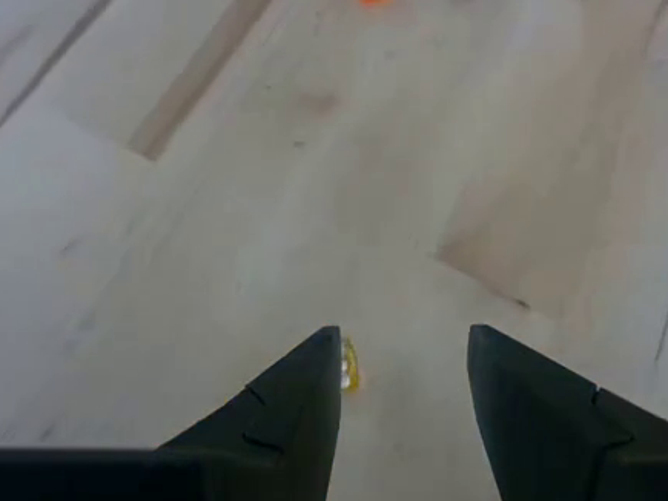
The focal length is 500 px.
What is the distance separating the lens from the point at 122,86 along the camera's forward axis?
0.16 meters

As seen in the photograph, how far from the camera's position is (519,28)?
183mm

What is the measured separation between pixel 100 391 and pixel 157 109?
8.4 centimetres

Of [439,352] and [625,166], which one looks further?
[625,166]

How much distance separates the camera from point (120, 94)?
0.517 ft

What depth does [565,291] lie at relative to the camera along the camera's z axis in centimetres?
15.3

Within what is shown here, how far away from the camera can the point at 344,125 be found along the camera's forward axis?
16.3cm

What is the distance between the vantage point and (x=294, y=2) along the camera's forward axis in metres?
0.17

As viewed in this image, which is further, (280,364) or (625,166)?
(625,166)

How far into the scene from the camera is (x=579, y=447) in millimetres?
61

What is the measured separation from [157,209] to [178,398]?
0.177 ft

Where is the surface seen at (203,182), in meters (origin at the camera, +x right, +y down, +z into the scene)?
(-0.039, -0.020, 0.152)

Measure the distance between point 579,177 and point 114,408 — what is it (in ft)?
0.52

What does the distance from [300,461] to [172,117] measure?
0.12 m

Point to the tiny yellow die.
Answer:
(347, 366)

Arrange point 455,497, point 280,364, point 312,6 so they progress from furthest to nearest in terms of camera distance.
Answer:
1. point 312,6
2. point 455,497
3. point 280,364

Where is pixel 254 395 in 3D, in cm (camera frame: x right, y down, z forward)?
(-1.1, 2.1, 7.2)

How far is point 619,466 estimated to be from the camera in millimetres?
53
